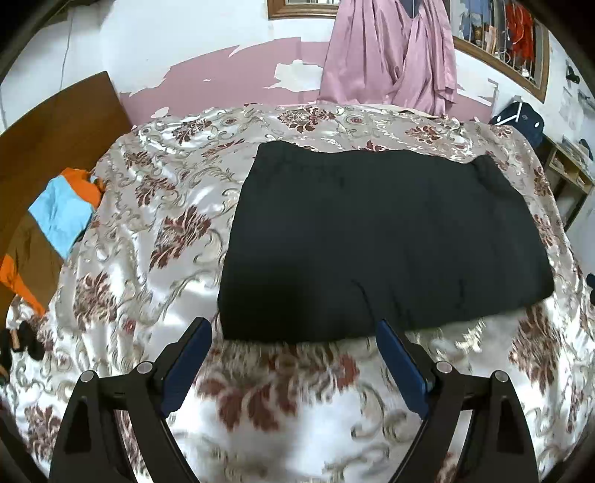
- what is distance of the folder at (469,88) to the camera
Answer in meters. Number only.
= Not in view.
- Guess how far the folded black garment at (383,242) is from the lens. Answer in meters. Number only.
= 0.259
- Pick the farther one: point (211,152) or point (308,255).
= point (211,152)
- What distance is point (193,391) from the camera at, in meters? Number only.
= 0.186
